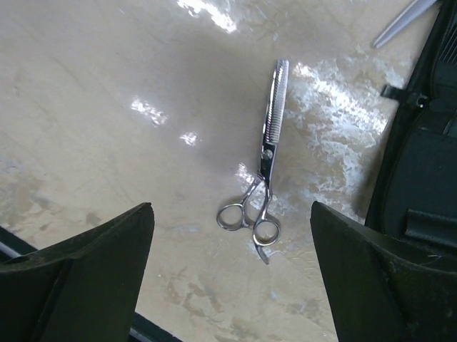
[request] Does the end effector need a leftward or rightward shift to align with the black case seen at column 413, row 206?
[reply] Right
[request] Does the end effector need a leftward or rightward shift to align with the scissors seen at column 276, row 101?
[reply] Right
[request] How far forward along the approach axis does the scissors seen at column 276, row 101 sit relative to the gripper's fingertips?
[reply] 0.10 metres
